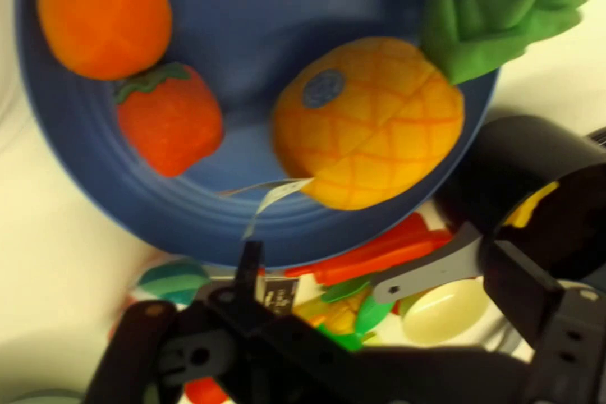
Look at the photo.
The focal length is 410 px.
| distance camera to the red fruit located at (171, 121) | 8 inches. |
| width of the red fruit located at (171, 121) in scene | 2 inches. |
